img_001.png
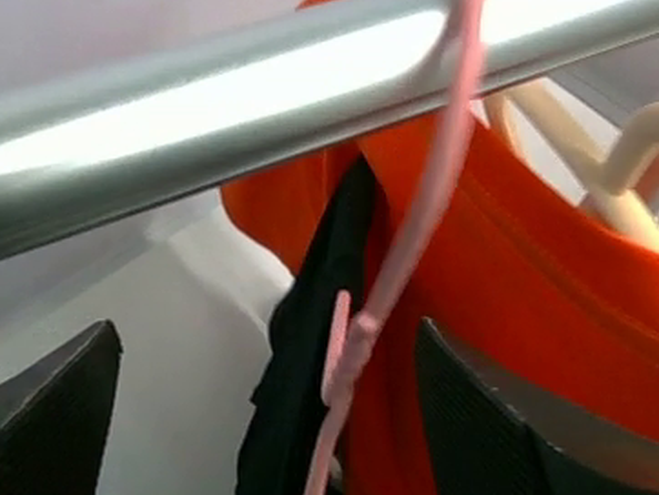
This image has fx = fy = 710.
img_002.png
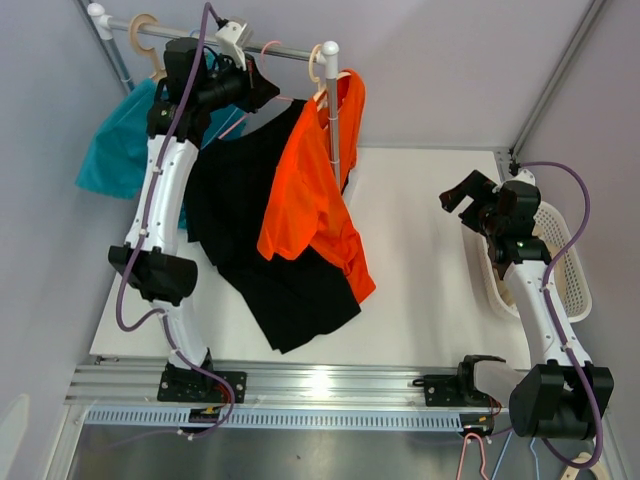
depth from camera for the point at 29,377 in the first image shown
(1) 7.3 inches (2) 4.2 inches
2
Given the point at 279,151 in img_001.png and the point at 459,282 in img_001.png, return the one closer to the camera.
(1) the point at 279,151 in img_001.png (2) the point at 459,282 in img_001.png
1
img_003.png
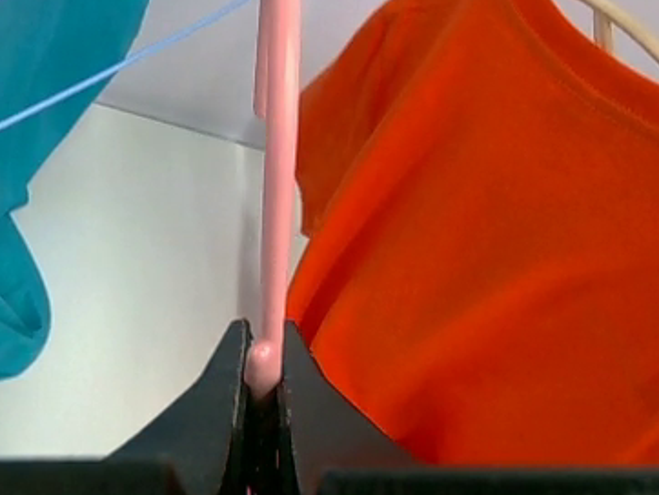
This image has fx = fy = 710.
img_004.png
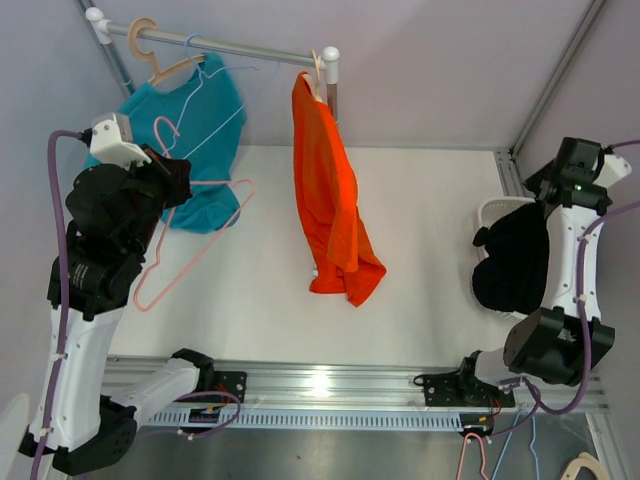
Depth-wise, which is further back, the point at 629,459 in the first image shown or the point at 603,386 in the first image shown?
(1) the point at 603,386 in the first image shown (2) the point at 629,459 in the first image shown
1
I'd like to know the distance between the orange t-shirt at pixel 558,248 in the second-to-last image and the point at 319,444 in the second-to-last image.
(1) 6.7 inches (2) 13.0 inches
2
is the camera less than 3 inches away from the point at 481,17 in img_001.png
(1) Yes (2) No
2
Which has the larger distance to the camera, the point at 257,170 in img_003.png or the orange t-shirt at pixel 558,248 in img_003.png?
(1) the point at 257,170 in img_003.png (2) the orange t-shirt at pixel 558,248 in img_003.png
1
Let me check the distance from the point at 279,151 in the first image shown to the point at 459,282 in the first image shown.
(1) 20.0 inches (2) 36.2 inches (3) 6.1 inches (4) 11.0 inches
3
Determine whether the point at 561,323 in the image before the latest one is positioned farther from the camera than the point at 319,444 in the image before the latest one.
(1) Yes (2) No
1
